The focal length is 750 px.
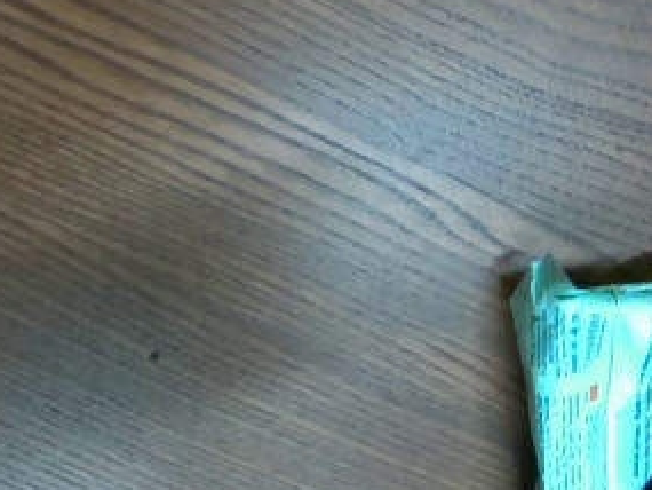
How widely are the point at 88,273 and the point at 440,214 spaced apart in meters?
0.12

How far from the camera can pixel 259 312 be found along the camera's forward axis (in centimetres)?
25.7

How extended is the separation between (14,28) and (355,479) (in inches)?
7.62

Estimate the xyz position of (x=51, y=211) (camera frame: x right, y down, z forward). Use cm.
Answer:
(-9.1, -1.1, 24.1)

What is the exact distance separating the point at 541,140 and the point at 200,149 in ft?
0.39

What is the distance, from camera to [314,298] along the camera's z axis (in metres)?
0.26

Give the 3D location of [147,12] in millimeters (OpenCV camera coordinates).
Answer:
(-58, -76, 236)

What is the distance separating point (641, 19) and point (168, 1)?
163mm

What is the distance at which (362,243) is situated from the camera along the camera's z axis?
10.17 inches

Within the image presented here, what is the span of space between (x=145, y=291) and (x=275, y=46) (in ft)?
0.30

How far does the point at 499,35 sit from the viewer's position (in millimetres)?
255

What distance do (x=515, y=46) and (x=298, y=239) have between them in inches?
3.91

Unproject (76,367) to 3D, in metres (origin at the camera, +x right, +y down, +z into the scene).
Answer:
(-0.085, 0.042, 0.250)

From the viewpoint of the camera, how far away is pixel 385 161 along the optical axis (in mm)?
255

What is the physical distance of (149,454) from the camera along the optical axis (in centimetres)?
25.8

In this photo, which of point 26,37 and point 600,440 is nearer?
point 26,37

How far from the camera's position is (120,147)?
241 millimetres

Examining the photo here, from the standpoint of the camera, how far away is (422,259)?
0.860 feet

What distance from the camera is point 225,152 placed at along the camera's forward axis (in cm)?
24.7

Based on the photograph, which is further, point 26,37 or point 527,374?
point 527,374
